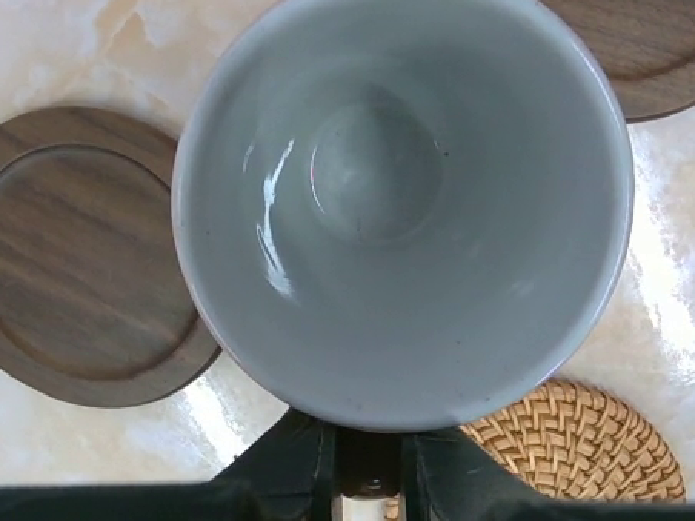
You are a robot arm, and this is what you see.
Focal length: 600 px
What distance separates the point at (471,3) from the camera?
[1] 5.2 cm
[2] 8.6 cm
[2]
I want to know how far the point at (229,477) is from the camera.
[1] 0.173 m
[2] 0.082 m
[2]
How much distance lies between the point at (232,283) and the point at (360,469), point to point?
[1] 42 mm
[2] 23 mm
[1]
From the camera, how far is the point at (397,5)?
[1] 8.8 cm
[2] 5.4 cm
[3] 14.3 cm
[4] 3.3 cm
[1]
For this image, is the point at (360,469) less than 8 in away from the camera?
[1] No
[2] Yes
[2]
